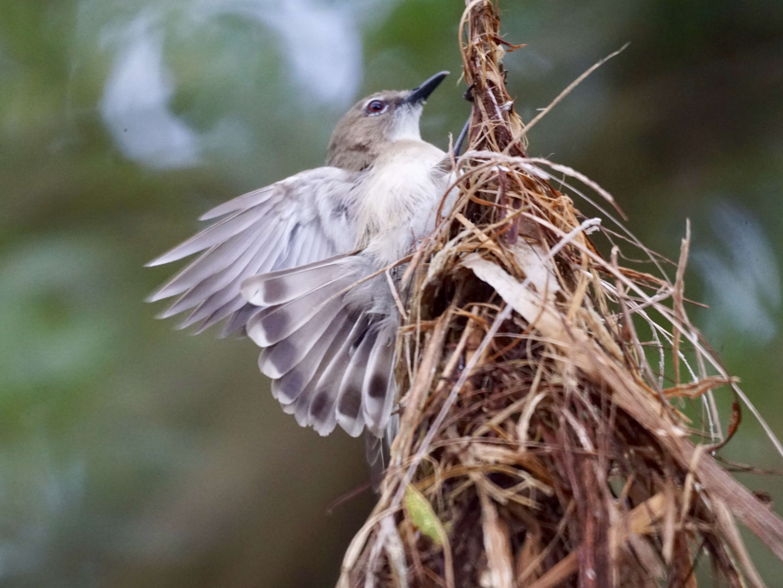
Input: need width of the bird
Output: About 4.0 centimetres
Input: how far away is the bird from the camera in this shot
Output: About 14.5 centimetres
